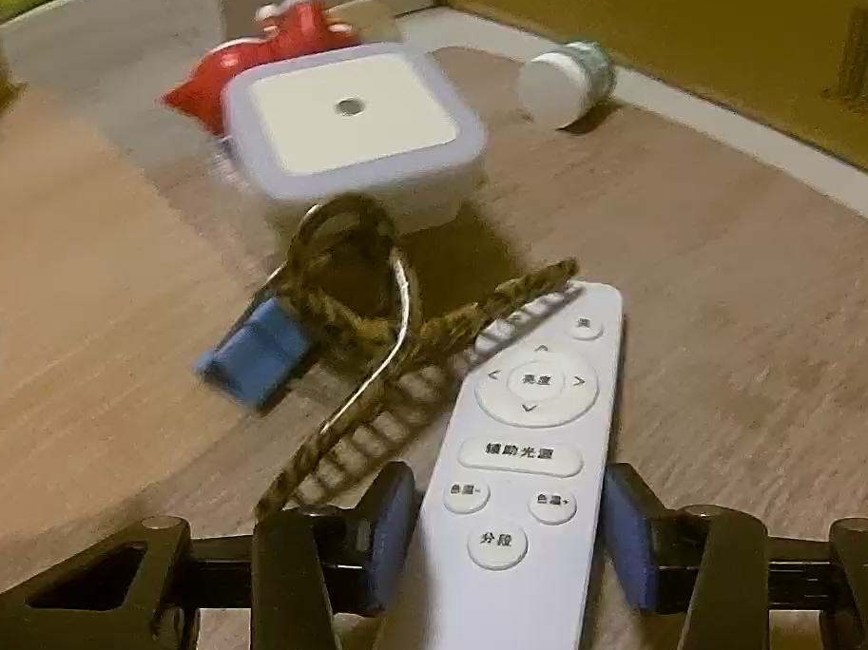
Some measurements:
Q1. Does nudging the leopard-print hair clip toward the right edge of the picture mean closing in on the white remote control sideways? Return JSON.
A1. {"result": "yes"}

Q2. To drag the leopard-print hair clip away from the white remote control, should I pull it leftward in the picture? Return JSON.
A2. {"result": "yes"}

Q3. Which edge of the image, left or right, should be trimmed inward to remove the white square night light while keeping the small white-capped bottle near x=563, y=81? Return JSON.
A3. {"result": "left"}

